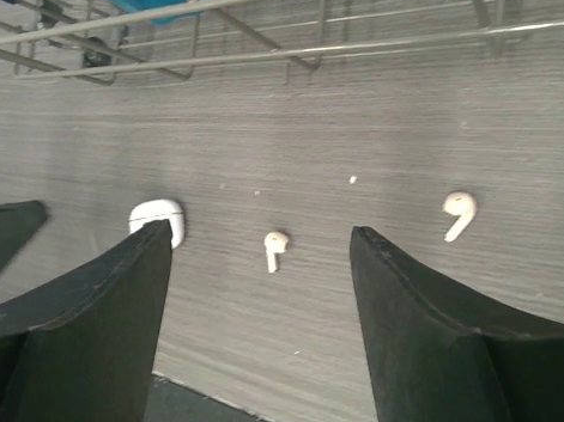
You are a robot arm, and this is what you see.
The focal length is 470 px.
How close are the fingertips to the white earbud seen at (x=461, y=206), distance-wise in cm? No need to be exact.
The fingertips are 18 centimetres from the white earbud seen at (x=461, y=206).
